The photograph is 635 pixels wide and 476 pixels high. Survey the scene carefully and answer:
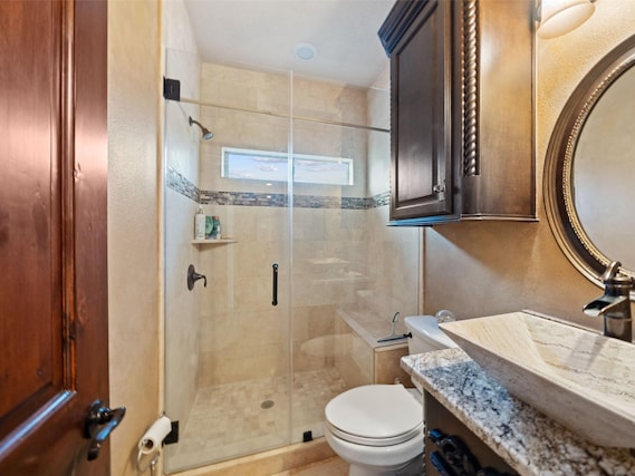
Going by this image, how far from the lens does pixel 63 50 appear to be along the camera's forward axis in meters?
0.49

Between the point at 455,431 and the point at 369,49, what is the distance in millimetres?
2339

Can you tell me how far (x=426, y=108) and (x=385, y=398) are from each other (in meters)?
1.43

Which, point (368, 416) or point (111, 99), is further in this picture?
point (368, 416)

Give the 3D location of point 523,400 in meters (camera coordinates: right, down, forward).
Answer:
(0.46, 0.36, 0.56)

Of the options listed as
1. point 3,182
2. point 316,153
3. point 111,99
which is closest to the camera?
point 3,182

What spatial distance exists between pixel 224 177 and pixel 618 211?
2.27 meters

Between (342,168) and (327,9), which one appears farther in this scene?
(342,168)

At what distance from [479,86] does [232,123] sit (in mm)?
1834

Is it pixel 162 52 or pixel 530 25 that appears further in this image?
pixel 162 52

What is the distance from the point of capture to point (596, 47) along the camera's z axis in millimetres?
794

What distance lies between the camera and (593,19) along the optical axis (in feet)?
2.64

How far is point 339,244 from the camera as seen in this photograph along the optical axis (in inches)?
91.7

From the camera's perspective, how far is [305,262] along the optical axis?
7.42 feet

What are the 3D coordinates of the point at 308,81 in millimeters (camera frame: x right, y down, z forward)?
(-67, -1338, 2255)

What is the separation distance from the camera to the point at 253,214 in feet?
7.47

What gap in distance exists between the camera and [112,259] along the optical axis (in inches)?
35.1

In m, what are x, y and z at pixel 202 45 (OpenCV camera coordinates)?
(-0.85, -1.45, 2.02)

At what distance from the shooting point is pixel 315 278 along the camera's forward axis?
2.30 metres

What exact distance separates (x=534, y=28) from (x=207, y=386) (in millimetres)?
2884

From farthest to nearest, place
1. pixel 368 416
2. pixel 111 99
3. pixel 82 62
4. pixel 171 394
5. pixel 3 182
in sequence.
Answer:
1. pixel 171 394
2. pixel 368 416
3. pixel 111 99
4. pixel 82 62
5. pixel 3 182

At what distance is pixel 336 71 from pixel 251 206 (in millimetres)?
1376

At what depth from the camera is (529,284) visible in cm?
99
